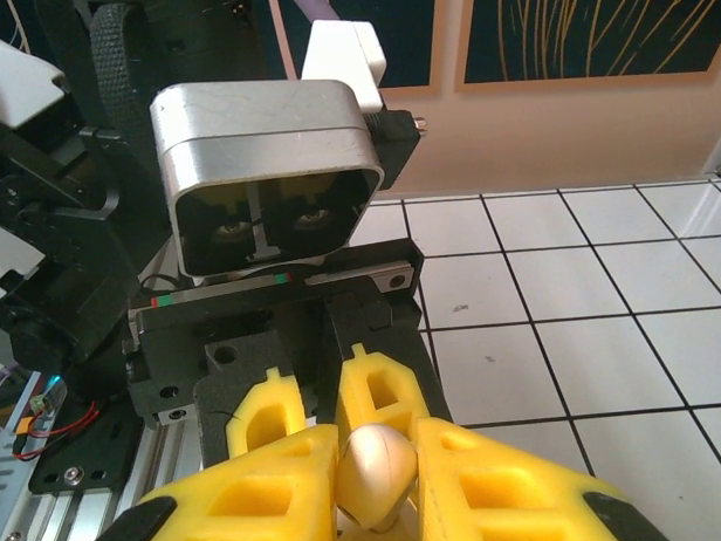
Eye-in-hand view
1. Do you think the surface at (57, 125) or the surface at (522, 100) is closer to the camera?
the surface at (57, 125)
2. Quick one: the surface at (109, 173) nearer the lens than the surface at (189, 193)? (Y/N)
N
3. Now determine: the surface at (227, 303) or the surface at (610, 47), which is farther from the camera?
the surface at (610, 47)
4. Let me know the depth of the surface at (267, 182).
8.2 cm
